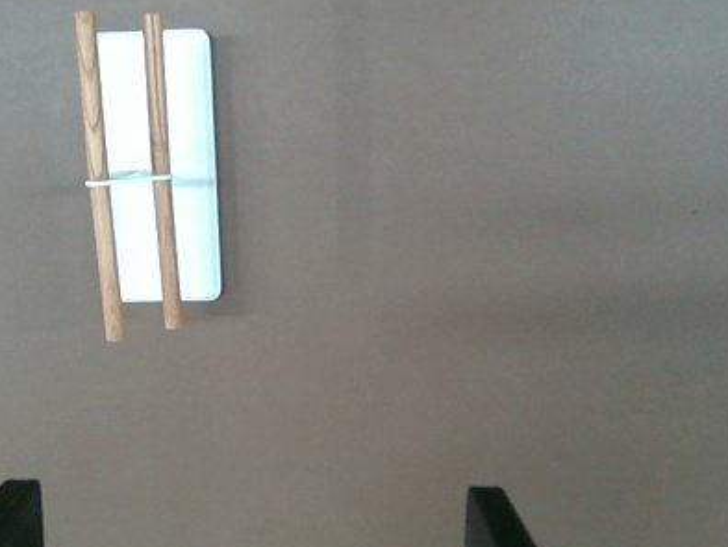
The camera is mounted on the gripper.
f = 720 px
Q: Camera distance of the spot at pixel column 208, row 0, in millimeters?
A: The camera is 609 mm from the spot at pixel column 208, row 0.
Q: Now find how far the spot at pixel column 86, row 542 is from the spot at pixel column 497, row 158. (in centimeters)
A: Roughly 54.9 cm in a straight line.
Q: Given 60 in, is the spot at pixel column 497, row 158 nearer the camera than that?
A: Yes
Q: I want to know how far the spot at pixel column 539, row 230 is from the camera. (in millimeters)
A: 662 mm.
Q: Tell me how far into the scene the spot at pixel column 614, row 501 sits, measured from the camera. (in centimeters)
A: 71.7 cm from the camera.
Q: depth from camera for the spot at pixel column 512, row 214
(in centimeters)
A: Around 65.8 cm.
